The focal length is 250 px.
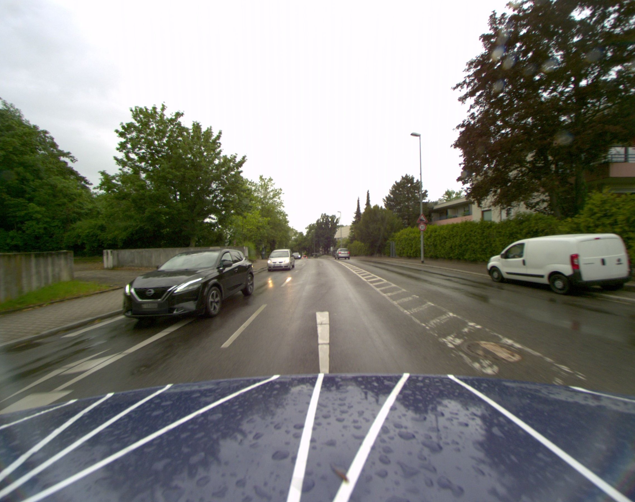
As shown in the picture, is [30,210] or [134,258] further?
[30,210]

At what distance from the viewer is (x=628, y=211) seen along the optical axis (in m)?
7.99

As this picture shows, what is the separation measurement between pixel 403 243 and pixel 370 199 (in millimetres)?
28774

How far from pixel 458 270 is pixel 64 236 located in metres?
32.5

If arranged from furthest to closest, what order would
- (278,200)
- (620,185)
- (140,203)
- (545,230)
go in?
(278,200)
(140,203)
(620,185)
(545,230)

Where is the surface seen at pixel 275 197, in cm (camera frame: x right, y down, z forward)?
(-859, -1099, 5210)

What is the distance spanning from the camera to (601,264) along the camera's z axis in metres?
6.69

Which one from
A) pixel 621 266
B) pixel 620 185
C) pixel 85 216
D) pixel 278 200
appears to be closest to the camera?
pixel 621 266

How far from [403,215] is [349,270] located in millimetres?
27464

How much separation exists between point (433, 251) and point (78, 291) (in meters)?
22.3

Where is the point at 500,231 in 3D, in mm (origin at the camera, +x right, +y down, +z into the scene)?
(9983, -1069, 13487)

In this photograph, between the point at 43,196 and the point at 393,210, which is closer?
the point at 43,196

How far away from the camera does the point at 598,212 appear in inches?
345

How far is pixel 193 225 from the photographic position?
70.9ft

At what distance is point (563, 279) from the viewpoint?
23.3ft

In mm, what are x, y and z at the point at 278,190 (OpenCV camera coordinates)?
(-7689, -11981, 50053)

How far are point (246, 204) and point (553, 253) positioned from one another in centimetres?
2003

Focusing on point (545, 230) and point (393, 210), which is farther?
point (393, 210)

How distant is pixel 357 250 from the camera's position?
51821 millimetres

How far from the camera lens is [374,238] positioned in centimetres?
3554

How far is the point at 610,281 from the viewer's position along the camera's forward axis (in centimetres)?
674

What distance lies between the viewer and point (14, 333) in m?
5.49

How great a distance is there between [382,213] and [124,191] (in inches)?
1114
